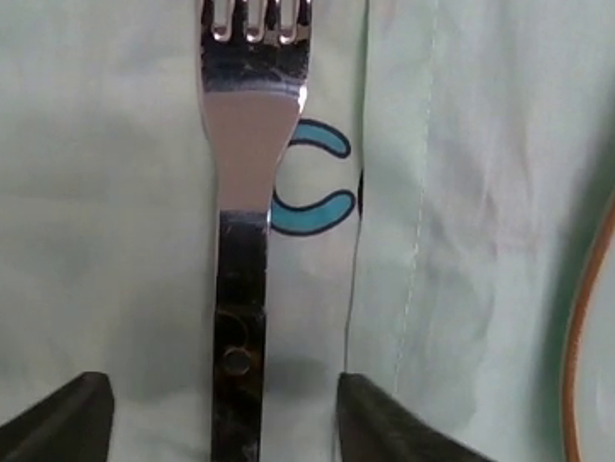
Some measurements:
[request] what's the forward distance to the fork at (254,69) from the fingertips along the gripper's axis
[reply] Looks like 47 mm.
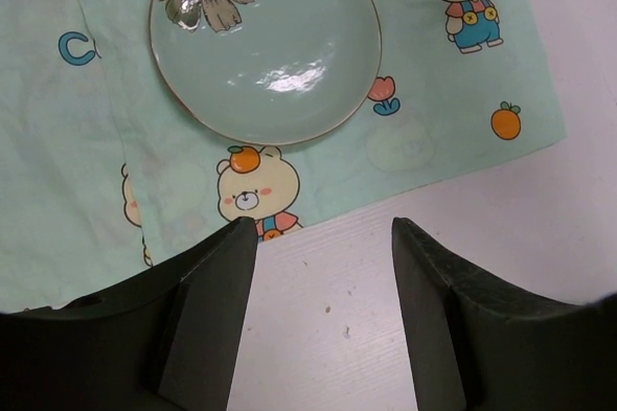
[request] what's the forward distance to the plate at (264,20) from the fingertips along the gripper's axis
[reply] Looks like 260 mm.
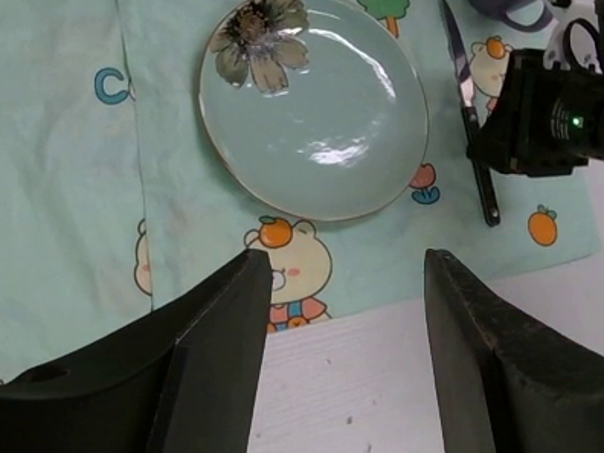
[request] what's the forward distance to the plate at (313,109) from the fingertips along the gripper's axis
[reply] Looks like 285 mm.
